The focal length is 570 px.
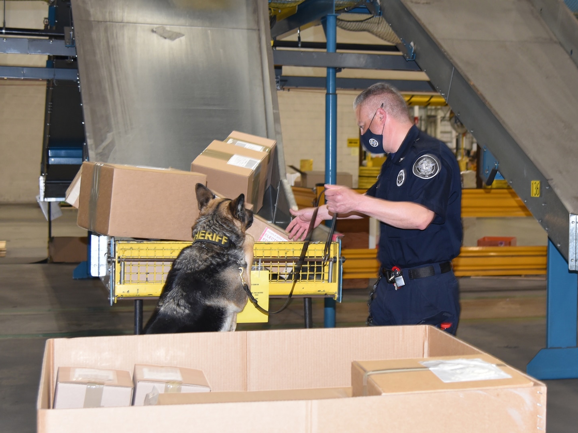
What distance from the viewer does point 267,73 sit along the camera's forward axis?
552cm

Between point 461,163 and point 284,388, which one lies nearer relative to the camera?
point 284,388

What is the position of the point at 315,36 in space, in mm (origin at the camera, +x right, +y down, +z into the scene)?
(757, -5195, 16281)

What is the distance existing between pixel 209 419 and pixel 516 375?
563 mm

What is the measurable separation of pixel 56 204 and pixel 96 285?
1.83 m

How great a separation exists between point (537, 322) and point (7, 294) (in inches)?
246

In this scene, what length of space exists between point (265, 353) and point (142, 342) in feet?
0.94

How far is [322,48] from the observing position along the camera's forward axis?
29.2 ft

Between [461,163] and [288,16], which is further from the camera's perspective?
[461,163]

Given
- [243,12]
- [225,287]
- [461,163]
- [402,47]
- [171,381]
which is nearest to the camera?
[171,381]

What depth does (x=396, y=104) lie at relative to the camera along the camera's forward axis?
263 centimetres

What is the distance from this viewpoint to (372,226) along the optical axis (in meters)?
9.37

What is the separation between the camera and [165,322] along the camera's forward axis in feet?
8.16

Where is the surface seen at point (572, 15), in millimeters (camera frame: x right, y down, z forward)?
(2297, -1625, 4574)

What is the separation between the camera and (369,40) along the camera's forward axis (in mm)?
15601

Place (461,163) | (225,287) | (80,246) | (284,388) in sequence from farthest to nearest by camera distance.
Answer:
(461,163), (80,246), (225,287), (284,388)

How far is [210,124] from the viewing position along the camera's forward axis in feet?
17.1

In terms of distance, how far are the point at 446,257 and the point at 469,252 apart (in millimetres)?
5755

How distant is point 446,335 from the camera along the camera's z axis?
4.36 feet

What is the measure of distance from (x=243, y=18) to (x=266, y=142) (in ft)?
7.99

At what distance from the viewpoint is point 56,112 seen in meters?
7.61

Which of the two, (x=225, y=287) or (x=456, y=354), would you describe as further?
(x=225, y=287)

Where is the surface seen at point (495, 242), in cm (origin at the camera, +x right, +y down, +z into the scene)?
(328, 41, 898)
